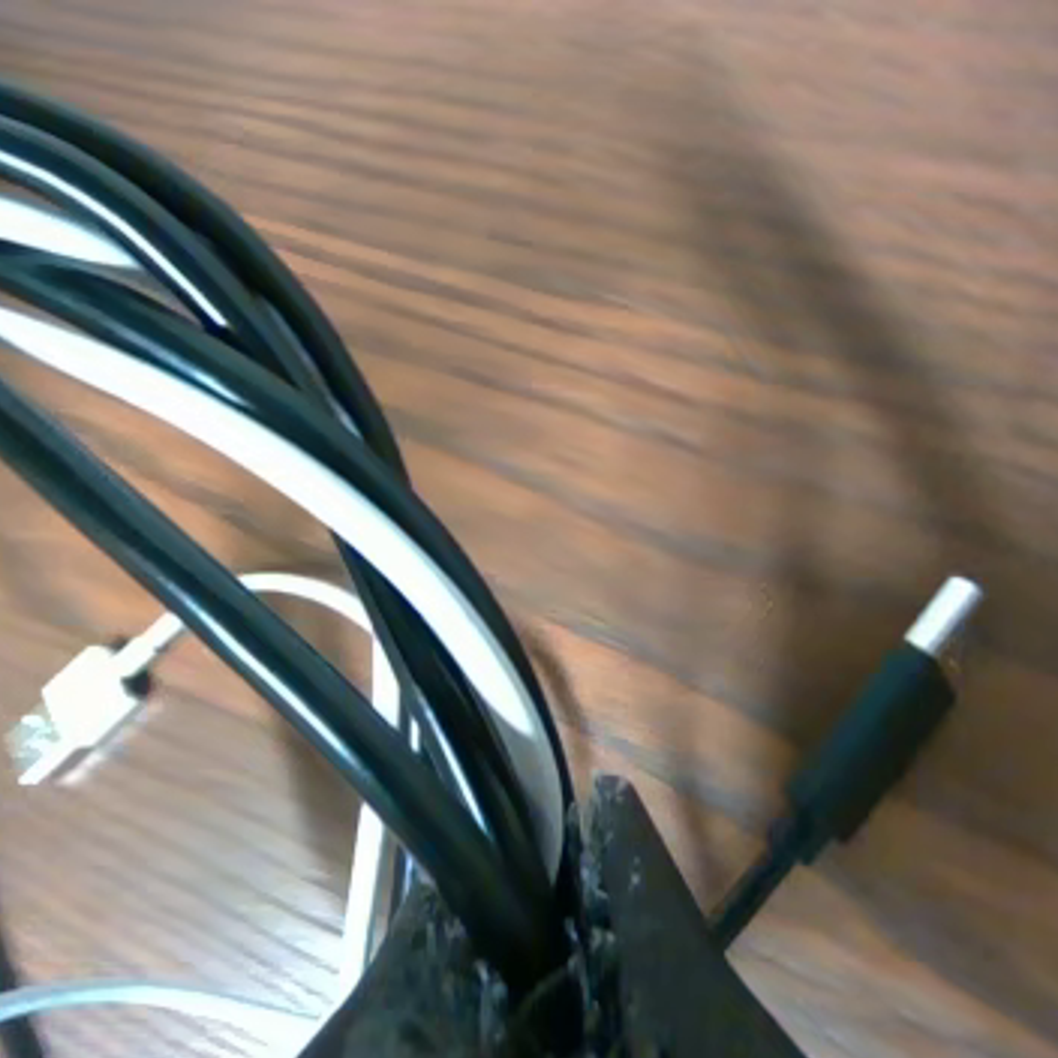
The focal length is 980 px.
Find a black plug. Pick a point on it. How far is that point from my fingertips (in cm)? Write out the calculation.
Where the fingertips would meet: at (520, 894), depth ≈ 9.5 cm
Black plug: at (855, 767), depth ≈ 14.2 cm
Ahead = object depth - fingertip depth = 14.2 - 9.5 = 4.7 cm
Right of the fingertips ≈ 4.9 cm
Down from the fingertips ≈ -0.1 cm
Total distance = sqrt(ahead^2 + right^2 + down^2) = sqrt(4.7^2 + 4.9^2 + (-0.1)^2) = 6.8 cm
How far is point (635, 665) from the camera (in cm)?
15.7
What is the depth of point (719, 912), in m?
0.145
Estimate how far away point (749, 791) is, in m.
0.147
